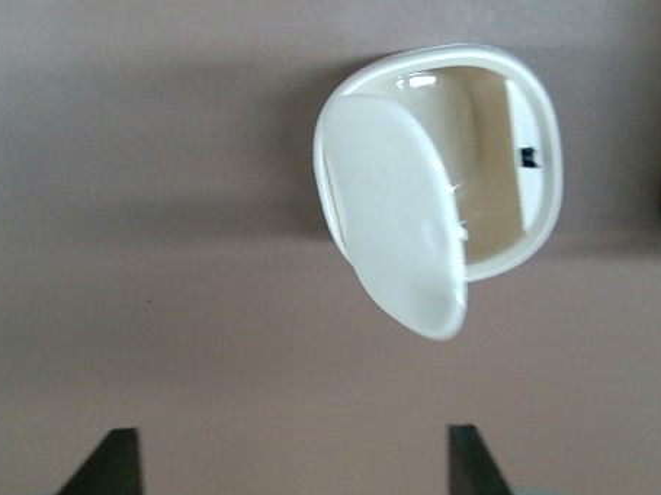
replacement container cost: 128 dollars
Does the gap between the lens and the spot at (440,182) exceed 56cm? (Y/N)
N
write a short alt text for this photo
white container with its lid ajar
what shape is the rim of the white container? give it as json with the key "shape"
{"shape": "rounded square"}
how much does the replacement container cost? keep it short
128 dollars
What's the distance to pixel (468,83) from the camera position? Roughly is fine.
approximately 35cm
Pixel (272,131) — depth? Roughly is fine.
approximately 43cm
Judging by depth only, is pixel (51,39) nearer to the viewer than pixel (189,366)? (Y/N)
Y
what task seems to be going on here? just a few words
opening or closing a container
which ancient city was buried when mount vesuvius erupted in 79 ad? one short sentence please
the roman city of pompeii was buried by the eruption.
